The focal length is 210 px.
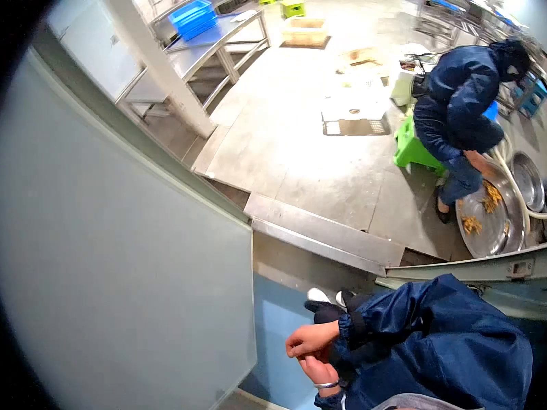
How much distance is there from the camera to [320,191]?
1227 mm

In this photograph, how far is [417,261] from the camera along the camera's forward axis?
3.162 ft

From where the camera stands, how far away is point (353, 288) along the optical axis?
3.821ft

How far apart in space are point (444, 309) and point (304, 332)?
0.28 metres

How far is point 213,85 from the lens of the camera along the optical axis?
6.924 ft

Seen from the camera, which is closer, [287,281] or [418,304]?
[418,304]

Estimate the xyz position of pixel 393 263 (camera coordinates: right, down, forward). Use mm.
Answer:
(649, 326, 985)

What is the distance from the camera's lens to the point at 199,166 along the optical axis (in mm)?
1467

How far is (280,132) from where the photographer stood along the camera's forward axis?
1388 millimetres

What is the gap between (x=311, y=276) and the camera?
1.24m

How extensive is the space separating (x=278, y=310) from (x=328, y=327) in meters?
1.08

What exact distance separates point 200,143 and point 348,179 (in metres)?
1.25

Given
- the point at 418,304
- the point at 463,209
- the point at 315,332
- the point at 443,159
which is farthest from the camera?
the point at 463,209

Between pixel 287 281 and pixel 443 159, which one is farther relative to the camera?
pixel 287 281

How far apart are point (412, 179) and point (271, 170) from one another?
0.90m

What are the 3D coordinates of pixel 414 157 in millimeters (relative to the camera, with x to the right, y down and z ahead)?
(810, -285, 1006)

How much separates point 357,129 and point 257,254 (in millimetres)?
1065

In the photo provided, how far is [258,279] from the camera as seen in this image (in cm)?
134.2

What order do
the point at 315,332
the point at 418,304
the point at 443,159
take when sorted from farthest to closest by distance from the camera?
the point at 443,159 > the point at 315,332 > the point at 418,304

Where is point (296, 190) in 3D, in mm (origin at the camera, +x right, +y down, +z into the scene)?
(139, -86, 1255)

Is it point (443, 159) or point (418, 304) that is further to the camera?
point (443, 159)

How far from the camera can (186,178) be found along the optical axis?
0.71 metres

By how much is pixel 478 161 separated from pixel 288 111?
125.2cm
